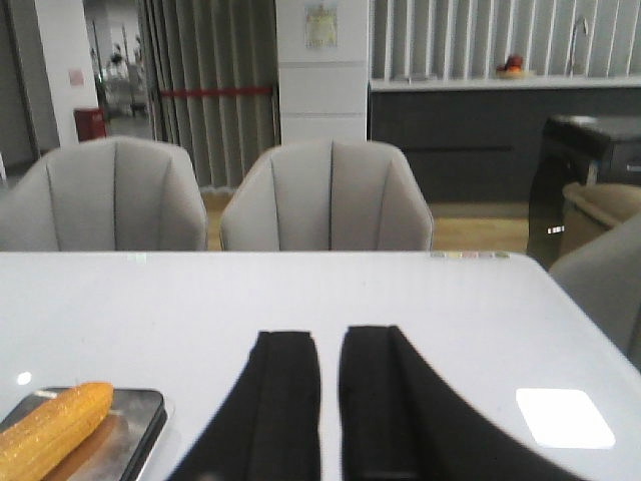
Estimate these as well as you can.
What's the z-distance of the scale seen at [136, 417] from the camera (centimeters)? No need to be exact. 45
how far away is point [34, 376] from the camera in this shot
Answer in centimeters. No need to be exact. 57
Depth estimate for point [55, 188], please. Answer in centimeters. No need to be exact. 117
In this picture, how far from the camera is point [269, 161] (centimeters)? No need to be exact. 118
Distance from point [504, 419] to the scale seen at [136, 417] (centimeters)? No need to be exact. 35
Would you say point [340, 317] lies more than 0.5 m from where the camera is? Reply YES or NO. YES
